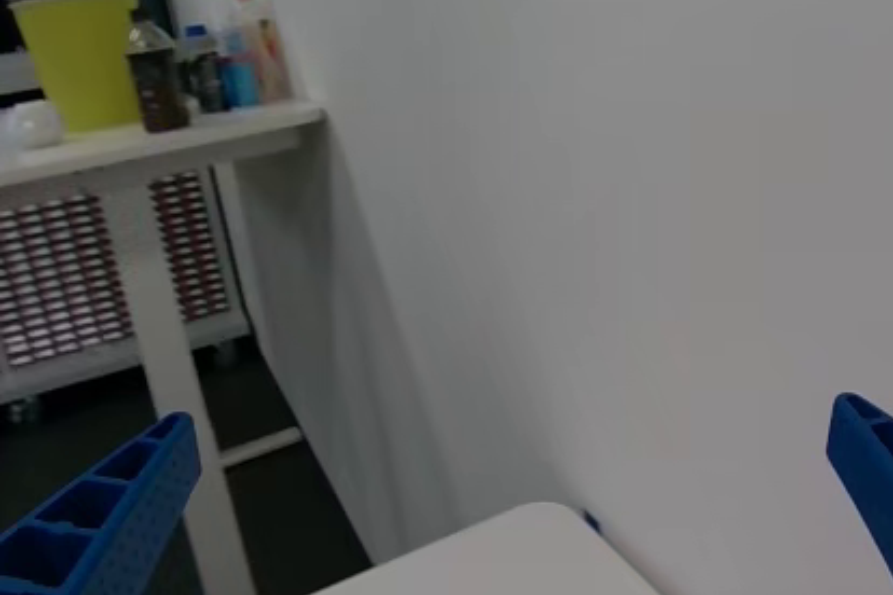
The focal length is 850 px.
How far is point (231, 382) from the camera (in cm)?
315.4
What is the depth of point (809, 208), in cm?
42.0
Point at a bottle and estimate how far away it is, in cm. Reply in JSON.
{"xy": [152, 61], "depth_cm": 123.4}
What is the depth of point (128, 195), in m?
1.281
